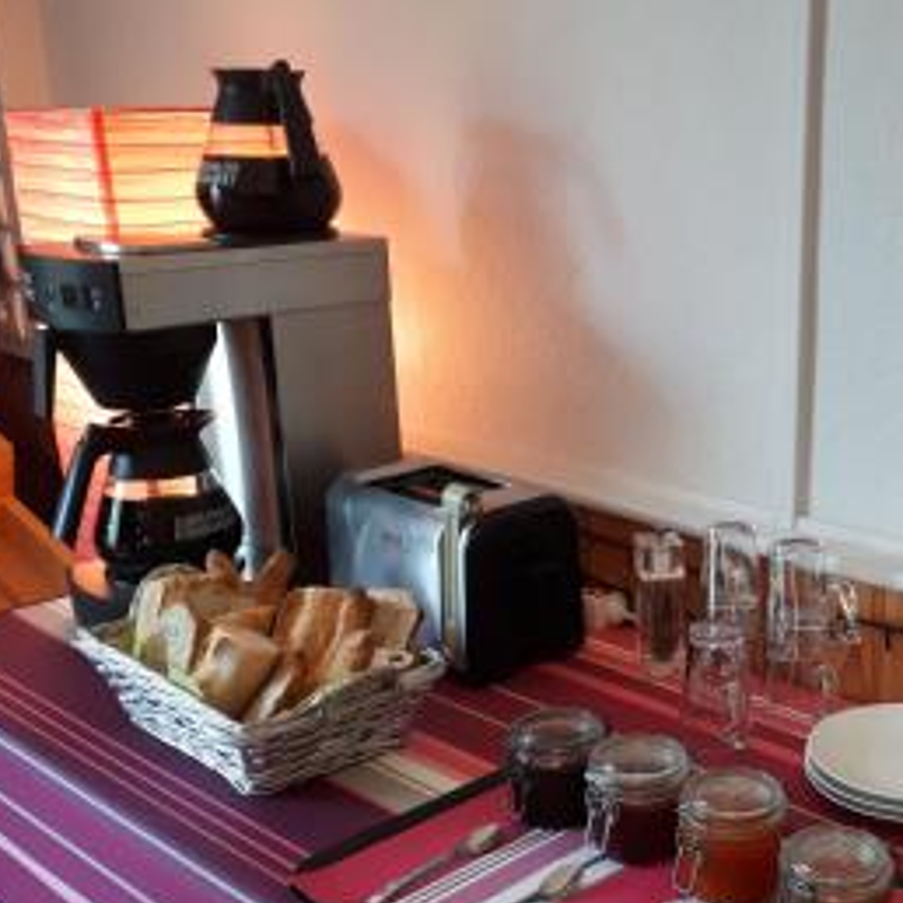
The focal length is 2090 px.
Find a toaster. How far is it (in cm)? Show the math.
Position in the image: (463, 561)
Opposite edges: (330, 488), (579, 624)
Size in the image = √((579 - 330)² + (624 - 488)²) = 284 px
True size ≈ 24.9 cm
Distance from the camera = focal length × true size / size in the image = 2090 × 24.9 / 284 = 183.2 cm
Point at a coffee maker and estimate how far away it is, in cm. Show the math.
Position in the image: (215, 390)
Opposite edges: (71, 470), (386, 306)
Size in the image = √((386 - 71)² + (470 - 306)²) = 355 px
True size ≈ 33.0 cm
Distance from the camera = focal length × true size / size in the image = 2090 × 33.0 / 355 = 194.3 cm
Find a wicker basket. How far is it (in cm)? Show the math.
Position in the image: (271, 740)
Opposite edges: (120, 701), (404, 729)
Size in the image = √((404 - 120)² + (729 - 701)²) = 285 px
True size ≈ 22.6 cm
Distance from the camera = focal length × true size / size in the image = 2090 × 22.6 / 285 = 165.7 cm
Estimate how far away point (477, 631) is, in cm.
180.4
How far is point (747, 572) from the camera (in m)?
1.84
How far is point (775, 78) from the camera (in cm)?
174.4
